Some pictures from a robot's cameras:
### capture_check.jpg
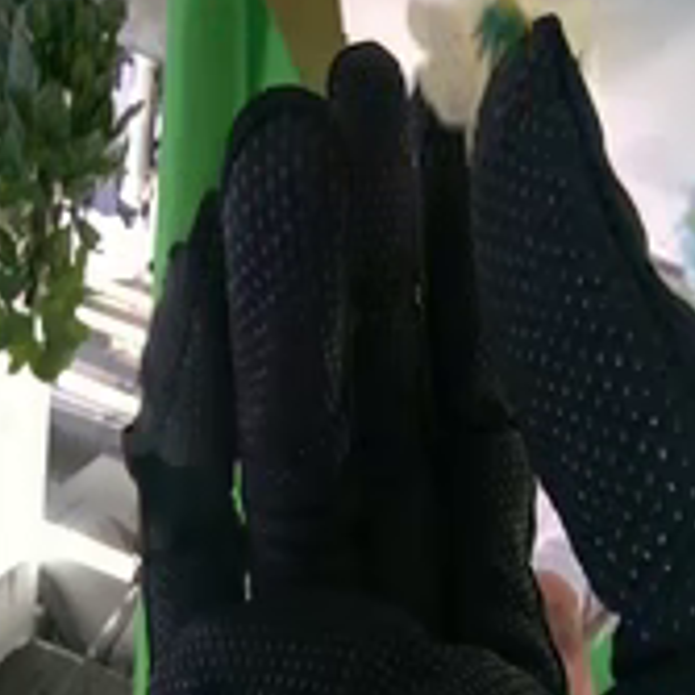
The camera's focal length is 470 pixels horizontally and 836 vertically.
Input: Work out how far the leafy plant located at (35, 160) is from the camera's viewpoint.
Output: Roughly 2.09 m.
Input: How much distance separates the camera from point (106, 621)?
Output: Around 2.98 m.
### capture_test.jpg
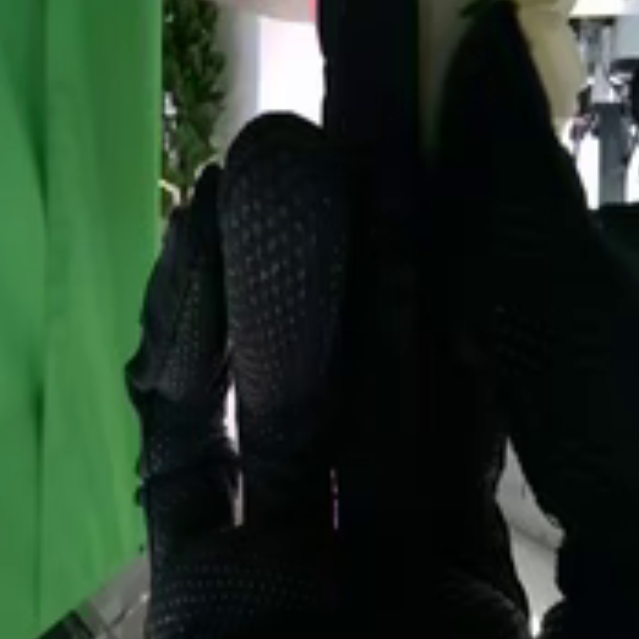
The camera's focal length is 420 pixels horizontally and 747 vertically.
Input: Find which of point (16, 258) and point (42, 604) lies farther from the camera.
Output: Point (42, 604), by depth.
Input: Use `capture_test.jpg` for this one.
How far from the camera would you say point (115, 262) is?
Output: 1.21 m, roughly.
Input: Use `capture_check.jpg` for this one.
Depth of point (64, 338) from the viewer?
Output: Roughly 2.32 m from the viewpoint.
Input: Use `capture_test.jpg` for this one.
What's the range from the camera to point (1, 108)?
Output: Around 0.96 m.
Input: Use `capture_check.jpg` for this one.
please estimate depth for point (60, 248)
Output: It's roughly 2.25 m from the lens.
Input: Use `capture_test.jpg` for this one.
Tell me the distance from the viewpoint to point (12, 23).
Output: Point (12, 23) sits about 0.94 m away.
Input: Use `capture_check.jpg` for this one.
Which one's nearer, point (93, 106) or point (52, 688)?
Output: Point (93, 106) is closest.
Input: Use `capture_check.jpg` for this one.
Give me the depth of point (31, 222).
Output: The camera is 2.14 m from point (31, 222).
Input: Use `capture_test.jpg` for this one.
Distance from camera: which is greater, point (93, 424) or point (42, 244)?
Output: Point (93, 424) is more distant.
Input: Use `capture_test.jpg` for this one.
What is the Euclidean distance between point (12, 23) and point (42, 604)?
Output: Estimated: 0.95 m.
